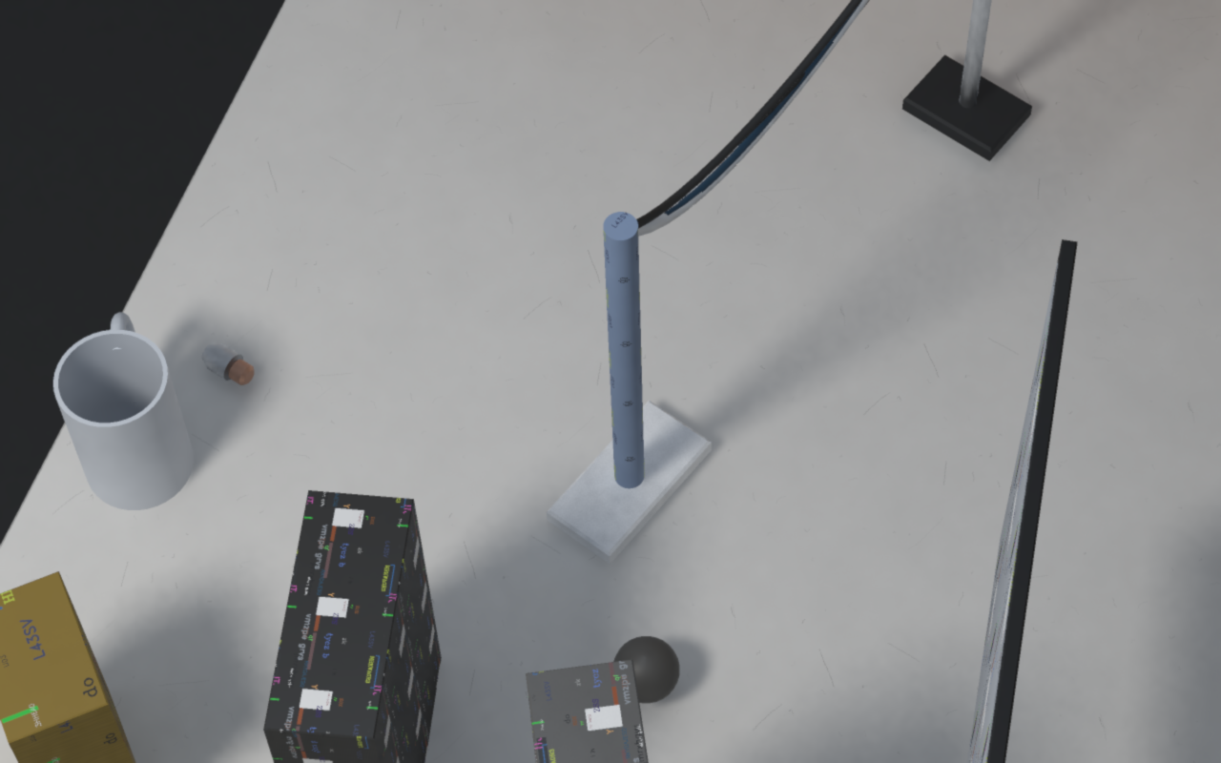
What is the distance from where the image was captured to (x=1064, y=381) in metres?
1.880

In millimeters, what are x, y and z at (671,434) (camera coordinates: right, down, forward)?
(41, 36, 1848)

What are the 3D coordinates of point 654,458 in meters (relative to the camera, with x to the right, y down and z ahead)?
(0.030, 0.051, 1.838)

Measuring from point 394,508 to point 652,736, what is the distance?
264mm

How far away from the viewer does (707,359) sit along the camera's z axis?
1896 mm

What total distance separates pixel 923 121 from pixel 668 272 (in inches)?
8.88

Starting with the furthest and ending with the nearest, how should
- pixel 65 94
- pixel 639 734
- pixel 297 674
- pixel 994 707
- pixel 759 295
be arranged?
pixel 65 94 > pixel 759 295 > pixel 297 674 > pixel 639 734 > pixel 994 707

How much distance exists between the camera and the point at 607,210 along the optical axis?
6.440ft

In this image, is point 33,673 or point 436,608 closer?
point 33,673

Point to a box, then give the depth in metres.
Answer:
(356, 638), 1.553 metres

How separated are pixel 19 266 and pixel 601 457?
1040 millimetres

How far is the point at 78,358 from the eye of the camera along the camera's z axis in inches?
70.52

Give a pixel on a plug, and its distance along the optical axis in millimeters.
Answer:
(227, 363), 1879 millimeters

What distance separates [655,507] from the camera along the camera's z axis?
1826 mm

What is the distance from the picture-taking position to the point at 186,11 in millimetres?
2855

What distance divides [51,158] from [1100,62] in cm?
118.0

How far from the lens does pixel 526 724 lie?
175.6cm

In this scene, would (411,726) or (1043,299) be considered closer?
(411,726)

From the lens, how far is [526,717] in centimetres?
175.8
